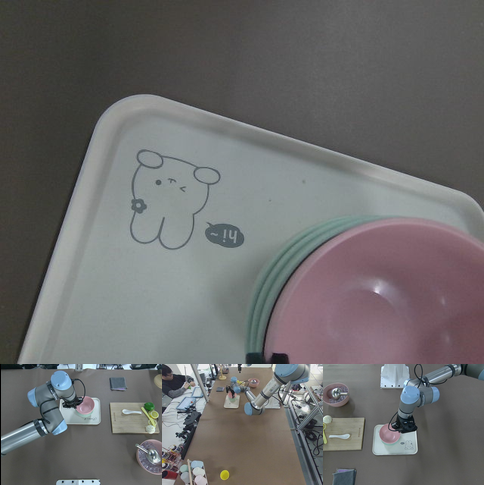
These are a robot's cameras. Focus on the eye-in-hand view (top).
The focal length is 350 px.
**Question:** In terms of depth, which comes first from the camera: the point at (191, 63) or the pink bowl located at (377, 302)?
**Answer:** the pink bowl located at (377, 302)

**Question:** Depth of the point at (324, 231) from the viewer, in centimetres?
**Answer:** 23.4 cm

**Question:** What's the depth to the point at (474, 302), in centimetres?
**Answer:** 19.4 cm

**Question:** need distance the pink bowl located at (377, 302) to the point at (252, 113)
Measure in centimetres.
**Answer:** 15.4 cm

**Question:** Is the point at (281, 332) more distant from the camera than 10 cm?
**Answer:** yep

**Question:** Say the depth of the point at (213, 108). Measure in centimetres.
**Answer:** 25.7 cm

